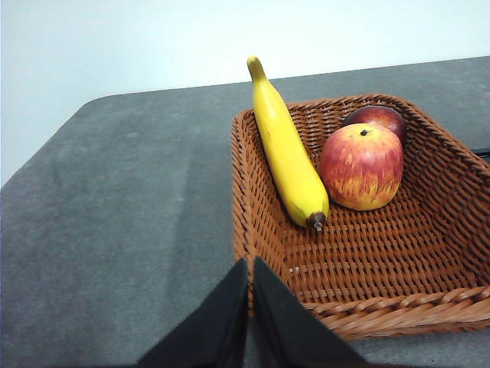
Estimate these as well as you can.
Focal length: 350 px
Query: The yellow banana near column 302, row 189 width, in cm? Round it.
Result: 4cm, roughly.
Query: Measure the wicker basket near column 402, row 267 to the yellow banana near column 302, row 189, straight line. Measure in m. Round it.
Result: It's about 0.09m.
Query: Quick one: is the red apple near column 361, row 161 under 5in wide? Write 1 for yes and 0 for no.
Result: 1
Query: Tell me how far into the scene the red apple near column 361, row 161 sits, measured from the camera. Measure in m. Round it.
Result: 0.28m from the camera.
